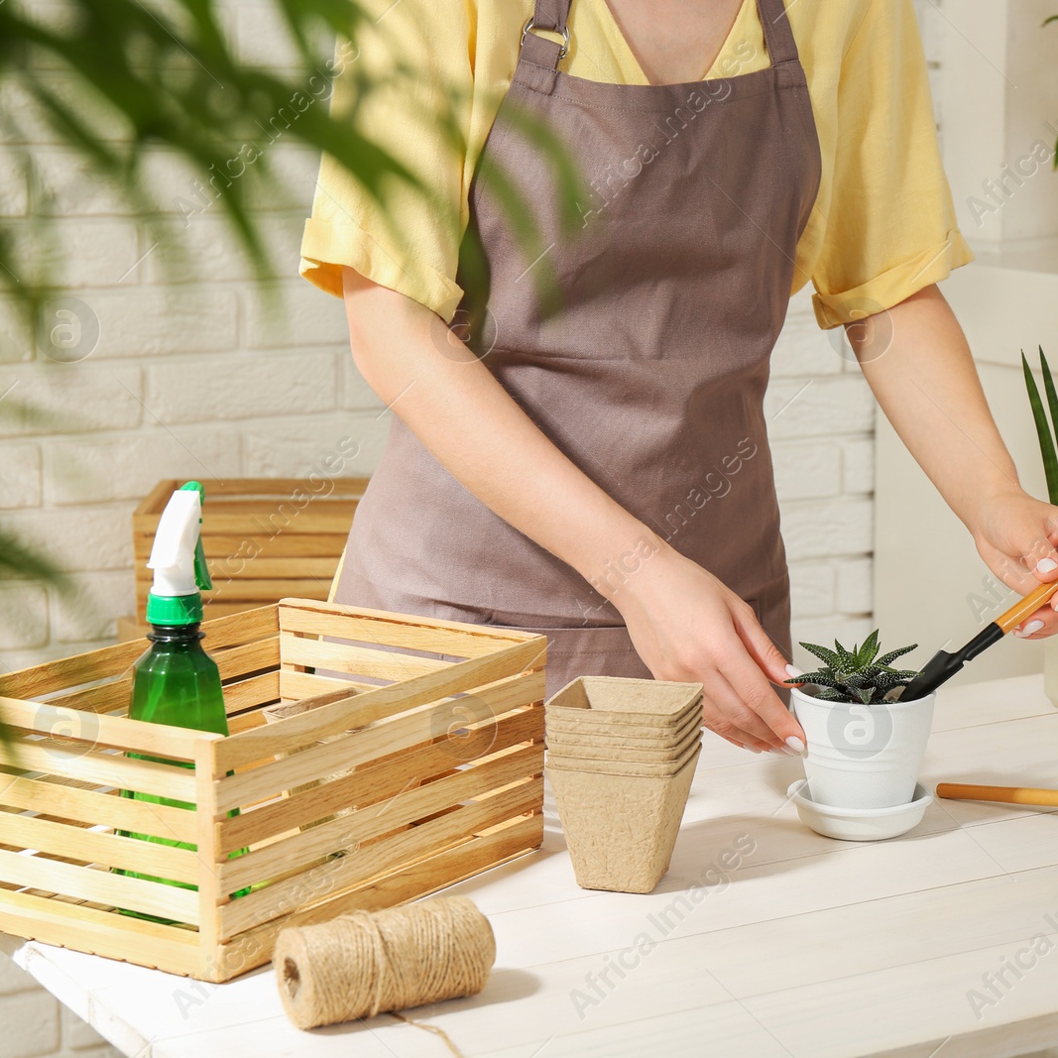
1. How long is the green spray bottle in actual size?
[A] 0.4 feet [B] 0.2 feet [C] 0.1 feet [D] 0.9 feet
[D]
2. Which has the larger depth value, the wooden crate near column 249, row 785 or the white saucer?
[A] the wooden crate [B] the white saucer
[B]
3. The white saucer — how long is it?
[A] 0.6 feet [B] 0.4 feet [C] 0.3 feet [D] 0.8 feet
[C]
